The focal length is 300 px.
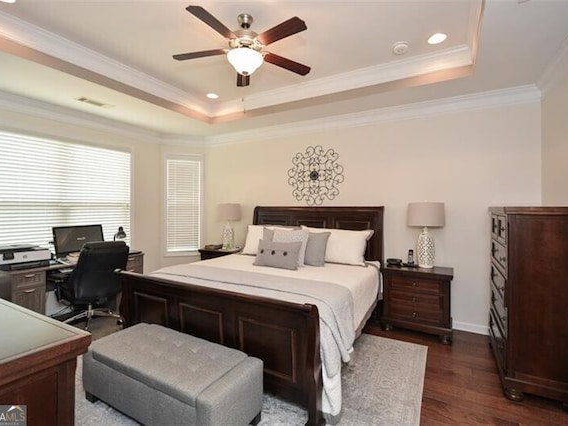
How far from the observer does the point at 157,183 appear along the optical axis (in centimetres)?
527

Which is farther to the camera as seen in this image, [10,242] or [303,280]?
[10,242]

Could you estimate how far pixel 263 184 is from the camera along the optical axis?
16.4 feet

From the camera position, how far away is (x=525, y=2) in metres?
1.91

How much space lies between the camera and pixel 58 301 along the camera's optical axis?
381cm

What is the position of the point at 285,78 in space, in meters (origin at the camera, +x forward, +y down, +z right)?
(3.48, -1.56, 0.02)

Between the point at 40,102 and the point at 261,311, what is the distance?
12.6 ft

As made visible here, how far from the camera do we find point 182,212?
5.48m

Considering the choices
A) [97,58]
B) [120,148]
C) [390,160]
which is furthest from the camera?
[120,148]

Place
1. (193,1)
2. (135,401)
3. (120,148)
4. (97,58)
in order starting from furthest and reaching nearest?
(120,148)
(97,58)
(193,1)
(135,401)

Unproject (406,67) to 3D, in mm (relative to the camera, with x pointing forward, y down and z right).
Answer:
(3152, -1525, 1285)

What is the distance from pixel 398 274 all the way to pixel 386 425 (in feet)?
5.77

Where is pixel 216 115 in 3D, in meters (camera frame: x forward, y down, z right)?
(4.57, -1.48, -1.02)

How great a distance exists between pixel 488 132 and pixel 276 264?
2.83 meters

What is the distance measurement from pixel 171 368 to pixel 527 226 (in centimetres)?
266

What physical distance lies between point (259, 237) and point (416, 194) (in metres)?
2.12

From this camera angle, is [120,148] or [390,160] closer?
[390,160]

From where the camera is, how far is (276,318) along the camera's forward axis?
2090 mm

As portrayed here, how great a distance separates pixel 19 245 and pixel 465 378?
476 centimetres

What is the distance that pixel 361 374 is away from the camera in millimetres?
2607

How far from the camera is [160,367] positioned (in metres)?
1.84

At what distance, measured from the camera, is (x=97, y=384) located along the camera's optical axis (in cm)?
209
